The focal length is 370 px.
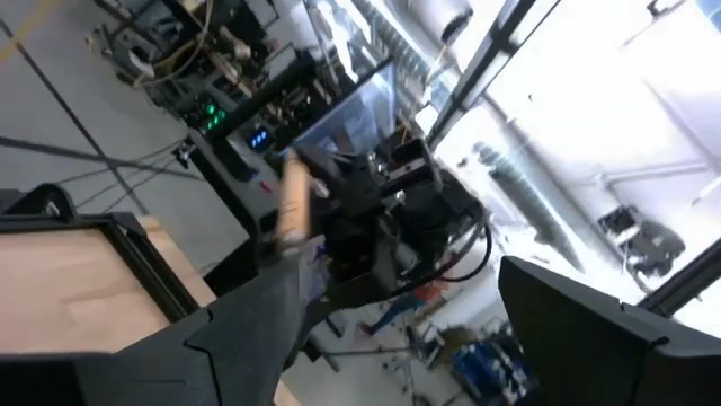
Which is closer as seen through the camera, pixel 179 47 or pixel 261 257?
pixel 261 257

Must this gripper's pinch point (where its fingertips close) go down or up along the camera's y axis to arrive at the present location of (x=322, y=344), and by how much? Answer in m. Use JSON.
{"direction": "down", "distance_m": 0.354}

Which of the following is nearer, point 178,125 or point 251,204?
point 251,204

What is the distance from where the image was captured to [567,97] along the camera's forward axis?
3.067 metres

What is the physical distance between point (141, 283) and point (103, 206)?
194.7cm

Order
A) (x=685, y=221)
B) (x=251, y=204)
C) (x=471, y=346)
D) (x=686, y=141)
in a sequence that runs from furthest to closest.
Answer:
(x=471, y=346)
(x=685, y=221)
(x=686, y=141)
(x=251, y=204)

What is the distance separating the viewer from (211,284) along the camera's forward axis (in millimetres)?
1004

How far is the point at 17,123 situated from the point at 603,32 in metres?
3.626

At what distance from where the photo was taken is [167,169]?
10.674 ft

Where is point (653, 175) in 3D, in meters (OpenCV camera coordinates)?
(2.388, -0.257, 2.963)

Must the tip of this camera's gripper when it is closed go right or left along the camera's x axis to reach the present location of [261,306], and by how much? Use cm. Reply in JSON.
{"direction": "left", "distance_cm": 3.2}

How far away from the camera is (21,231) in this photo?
1.660 ft

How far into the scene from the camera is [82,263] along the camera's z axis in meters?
0.561

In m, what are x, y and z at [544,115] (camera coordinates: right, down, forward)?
(1.721, -0.864, 3.441)

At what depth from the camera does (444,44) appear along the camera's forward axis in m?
3.526

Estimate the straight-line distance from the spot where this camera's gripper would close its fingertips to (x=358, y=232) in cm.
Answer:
21.1

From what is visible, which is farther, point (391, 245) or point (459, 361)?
point (459, 361)

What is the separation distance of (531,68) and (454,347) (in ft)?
11.116

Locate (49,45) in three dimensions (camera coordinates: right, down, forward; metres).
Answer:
(-2.595, -1.328, 2.981)

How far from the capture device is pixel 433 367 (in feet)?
15.418

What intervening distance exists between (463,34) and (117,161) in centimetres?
306.9

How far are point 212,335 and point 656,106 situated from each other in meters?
3.246

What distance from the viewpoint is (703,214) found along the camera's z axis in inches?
112.17

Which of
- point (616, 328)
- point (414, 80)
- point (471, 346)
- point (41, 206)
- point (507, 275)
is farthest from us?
point (471, 346)

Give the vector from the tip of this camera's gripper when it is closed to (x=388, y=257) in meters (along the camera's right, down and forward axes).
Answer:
(0.012, 0.026, 0.214)

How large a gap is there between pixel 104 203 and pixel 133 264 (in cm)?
195.5

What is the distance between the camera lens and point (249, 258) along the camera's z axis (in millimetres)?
1012
